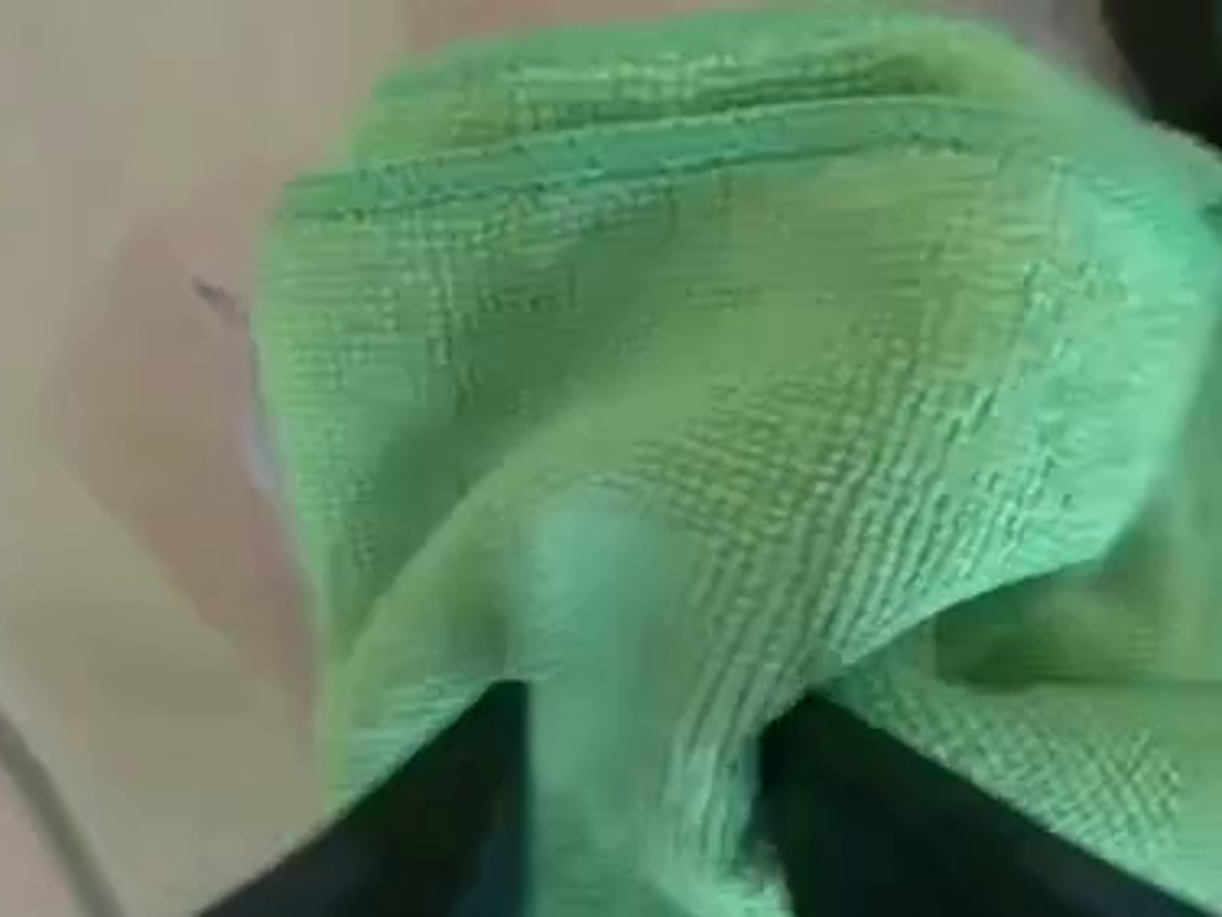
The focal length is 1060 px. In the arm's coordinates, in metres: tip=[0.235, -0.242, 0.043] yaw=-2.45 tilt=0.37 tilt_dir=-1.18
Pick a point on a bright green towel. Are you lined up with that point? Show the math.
Bright green towel: pixel (820, 489)
Spot straight below the gripper: (665, 763)
Error right in the picture ≈ 0.011 m
Error up in the picture ≈ 0.027 m
Picture right, in the arm's axes = (cos(yaw), sin(yaw)) = (cos(-2.45), sin(-2.45)) = (-0.770, -0.638)
Picture up, in the arm's axes = (-sin(yaw), cos(yaw)) = (0.638, -0.770)
Move = error right × picture right + error up × picture up = 0.011 × (-0.770, -0.638) + 0.027 × (0.638, -0.770) = (0.009, -0.028) m
Target = tip + move = (0.235, -0.242) + (0.009, -0.028) = (0.244, -0.270) m
Distance to move = √(0.009² + (-0.028)²) = 0.029 m
Lined up (within 0.02 m)? 0.029 ≥ 0.02, so no
